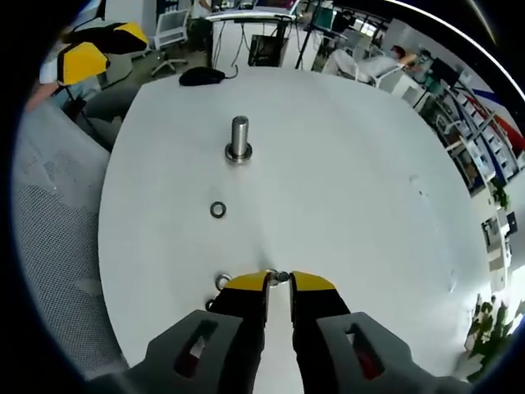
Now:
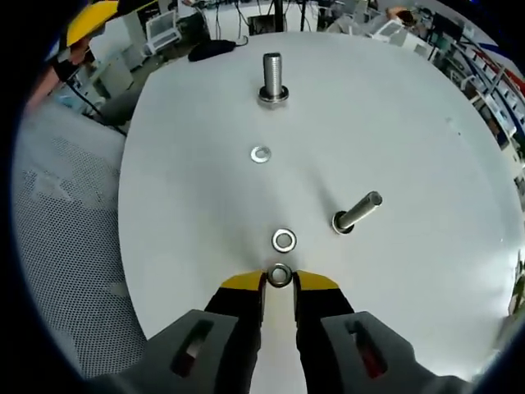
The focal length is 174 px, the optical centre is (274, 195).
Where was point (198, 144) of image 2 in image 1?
[170, 187]
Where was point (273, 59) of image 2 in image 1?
[240, 126]
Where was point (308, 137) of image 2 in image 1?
[260, 199]
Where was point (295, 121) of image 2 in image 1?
[253, 181]
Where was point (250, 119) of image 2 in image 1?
[215, 172]
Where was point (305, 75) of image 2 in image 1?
[277, 128]
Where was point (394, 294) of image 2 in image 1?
hidden
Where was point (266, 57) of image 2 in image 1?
[234, 123]
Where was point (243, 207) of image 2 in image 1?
[197, 252]
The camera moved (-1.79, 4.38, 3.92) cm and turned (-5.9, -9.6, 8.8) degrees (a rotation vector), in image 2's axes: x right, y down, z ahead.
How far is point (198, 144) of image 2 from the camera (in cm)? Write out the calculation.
In image 1: (170, 187)
Lens distortion: too large to triangulate
Estimated depth ≈ 17.4 cm
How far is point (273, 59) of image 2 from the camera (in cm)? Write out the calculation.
In image 1: (240, 126)
Lens distortion: too large to triangulate
Estimated depth ≈ 13.2 cm
